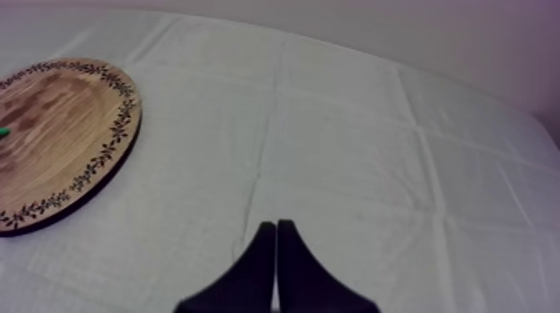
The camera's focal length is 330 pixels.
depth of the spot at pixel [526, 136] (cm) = 56.1
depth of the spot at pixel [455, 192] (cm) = 39.7
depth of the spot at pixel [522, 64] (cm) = 58.2
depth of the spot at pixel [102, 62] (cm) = 40.6
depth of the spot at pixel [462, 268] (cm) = 31.2
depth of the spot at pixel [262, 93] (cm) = 44.7
